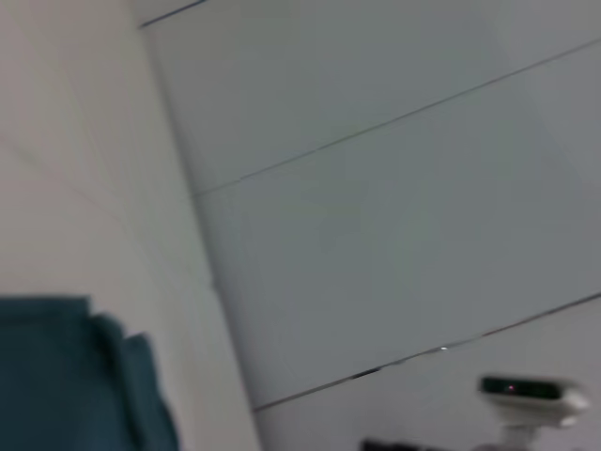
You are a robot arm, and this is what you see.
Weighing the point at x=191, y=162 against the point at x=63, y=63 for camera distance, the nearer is the point at x=63, y=63.
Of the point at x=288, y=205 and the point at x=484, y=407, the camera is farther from the point at x=288, y=205.
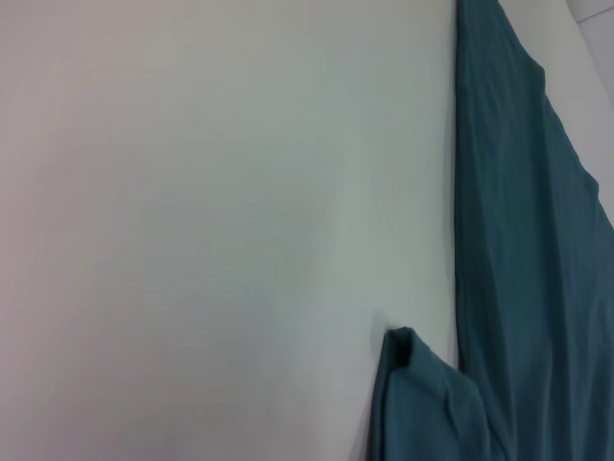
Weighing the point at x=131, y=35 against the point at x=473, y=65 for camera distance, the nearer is the point at x=131, y=35.
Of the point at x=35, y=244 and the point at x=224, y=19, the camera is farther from the point at x=224, y=19.
